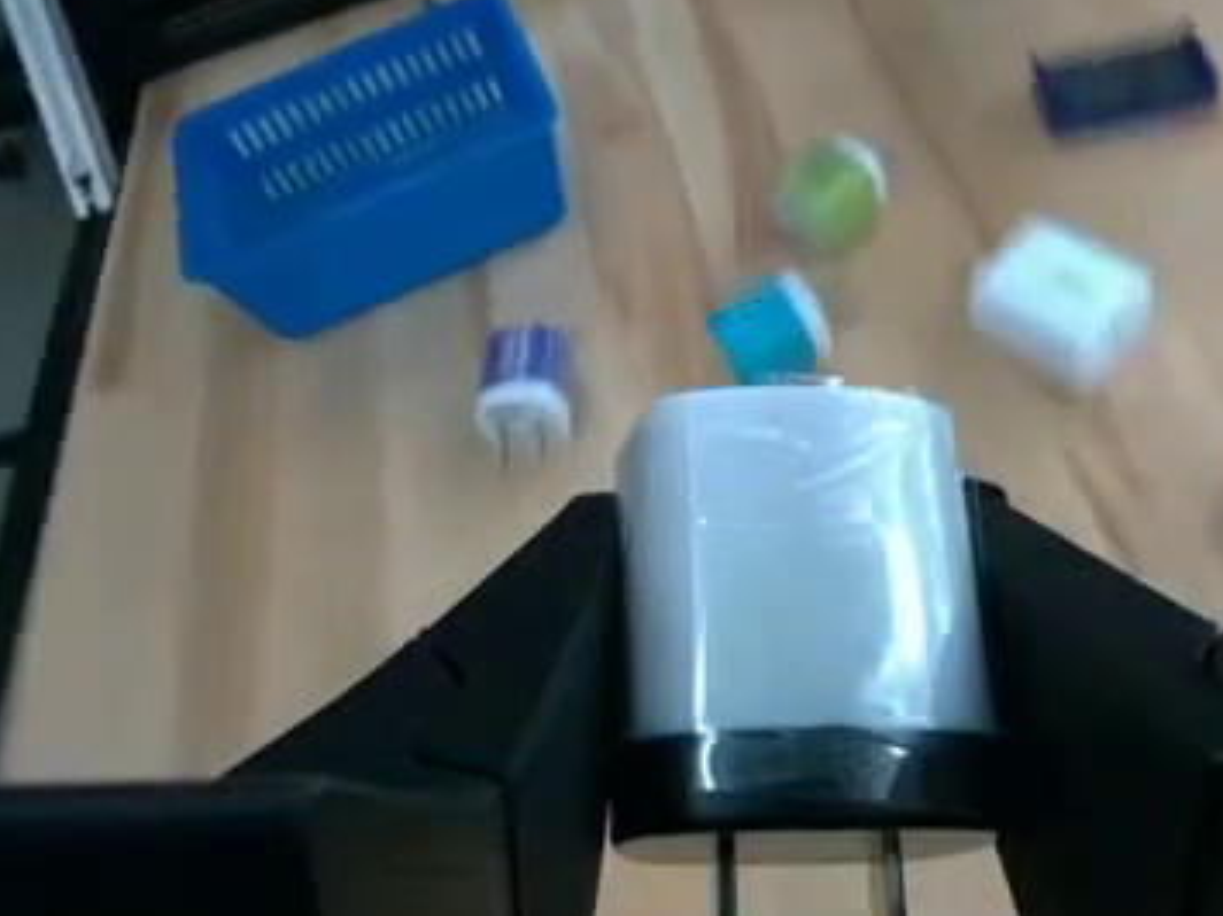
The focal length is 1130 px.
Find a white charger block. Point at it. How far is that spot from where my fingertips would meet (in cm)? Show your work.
Where the fingertips would meet: pixel (810, 557), depth ≈ 10.9 cm
White charger block: pixel (1055, 290), depth ≈ 35.1 cm
Forward = object depth - fingertip depth = 35.1 - 10.9 = 24.2 cm
Right of the fingertips ≈ 10.0 cm
Down from the fingertips ≈ -4.2 cm
Straight-line distance = √(forward² + right² + down²) = √(24.2² + 10.0² + (-4.2)²) = 26.5 cm
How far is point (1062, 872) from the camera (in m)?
0.078
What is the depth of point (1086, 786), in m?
0.074
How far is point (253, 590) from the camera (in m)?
0.388
